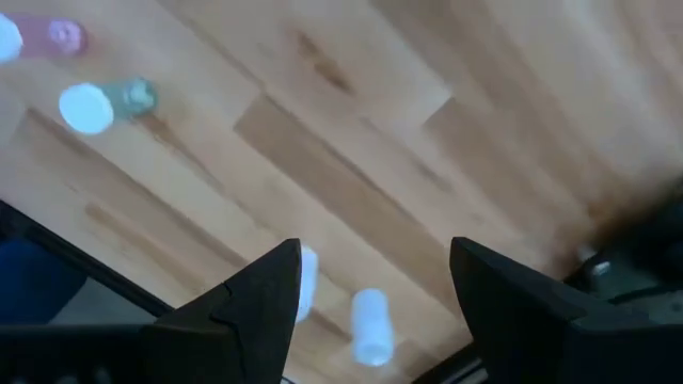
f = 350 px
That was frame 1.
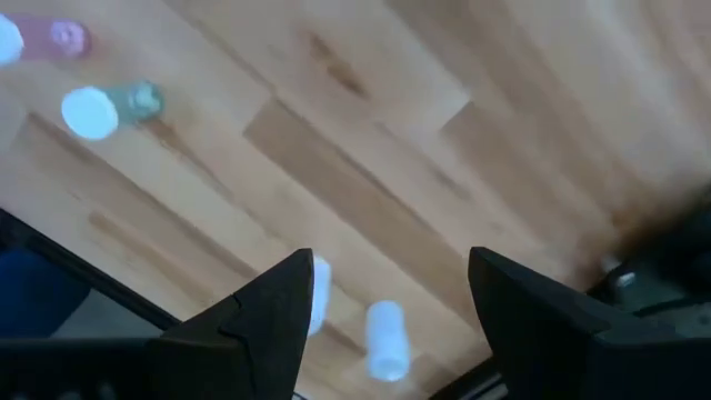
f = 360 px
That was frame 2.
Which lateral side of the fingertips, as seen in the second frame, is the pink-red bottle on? left
